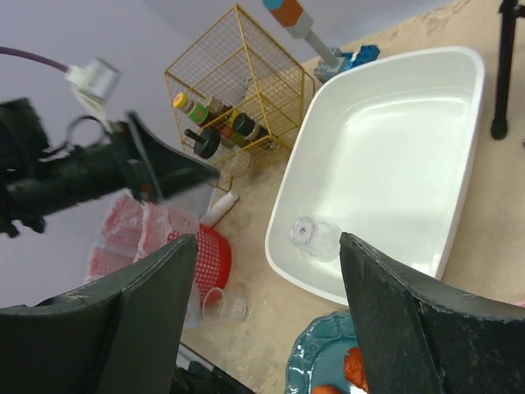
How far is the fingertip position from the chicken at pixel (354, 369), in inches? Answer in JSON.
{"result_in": 13.1}
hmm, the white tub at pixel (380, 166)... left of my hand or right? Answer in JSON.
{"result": "right"}
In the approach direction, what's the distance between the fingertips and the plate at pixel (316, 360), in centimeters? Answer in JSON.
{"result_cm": 4.0}
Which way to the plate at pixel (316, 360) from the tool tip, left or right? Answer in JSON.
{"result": "right"}
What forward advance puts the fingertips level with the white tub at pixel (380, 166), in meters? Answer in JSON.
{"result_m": 0.294}
